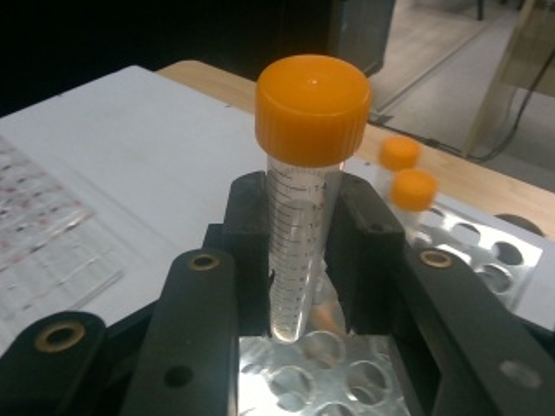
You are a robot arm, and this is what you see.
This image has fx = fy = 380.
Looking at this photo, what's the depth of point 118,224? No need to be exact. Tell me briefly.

From the lens, point 118,224 is about 33 centimeters away.

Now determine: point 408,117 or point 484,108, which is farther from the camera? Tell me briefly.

Between point 408,117 and point 484,108, the one lying at greater depth is point 408,117.

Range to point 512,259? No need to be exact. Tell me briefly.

Measured from the camera, point 512,259 is 22 centimeters away.

